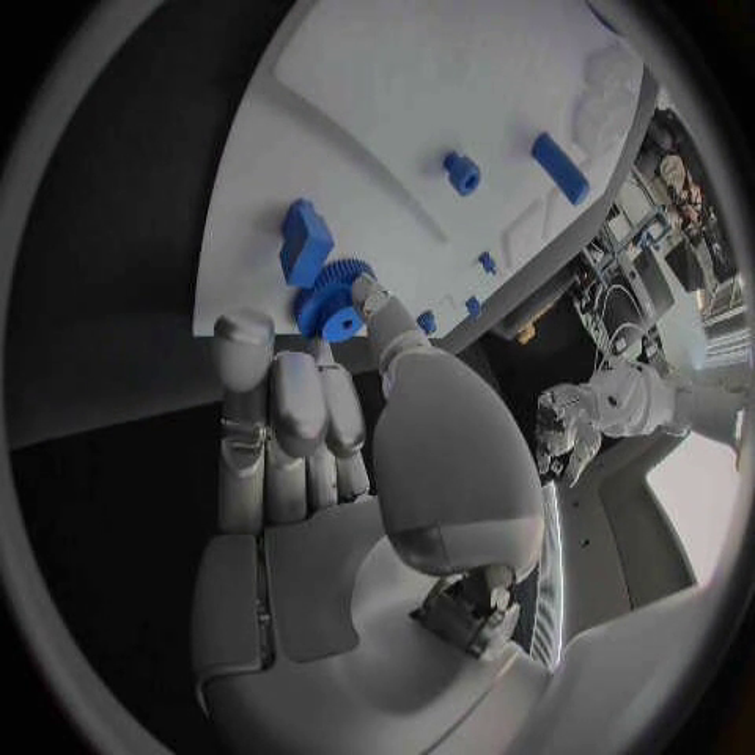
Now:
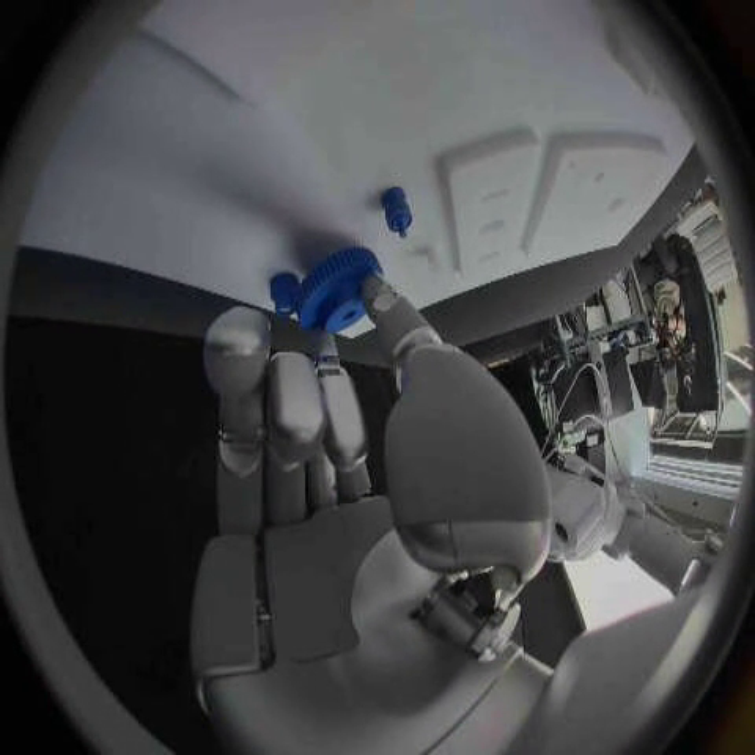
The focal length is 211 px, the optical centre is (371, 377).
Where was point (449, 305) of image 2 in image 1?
[502, 288]
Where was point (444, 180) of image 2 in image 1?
[505, 237]
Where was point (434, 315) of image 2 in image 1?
[494, 298]
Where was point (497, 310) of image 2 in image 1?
[534, 274]
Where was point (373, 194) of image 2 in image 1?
[476, 256]
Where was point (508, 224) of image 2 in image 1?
[534, 234]
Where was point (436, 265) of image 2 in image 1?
[498, 271]
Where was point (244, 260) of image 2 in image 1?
[411, 309]
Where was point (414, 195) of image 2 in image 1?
[492, 248]
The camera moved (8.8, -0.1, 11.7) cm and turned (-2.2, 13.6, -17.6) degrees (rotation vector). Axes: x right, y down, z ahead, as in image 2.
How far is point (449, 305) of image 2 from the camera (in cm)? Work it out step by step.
Same point in image 1: (502, 288)
Lens distortion: too large to triangulate
Depth ≈ 27.6 cm
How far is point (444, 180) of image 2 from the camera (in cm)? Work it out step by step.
Same point in image 1: (505, 237)
Lens distortion: too large to triangulate
Depth ≈ 8.7 cm
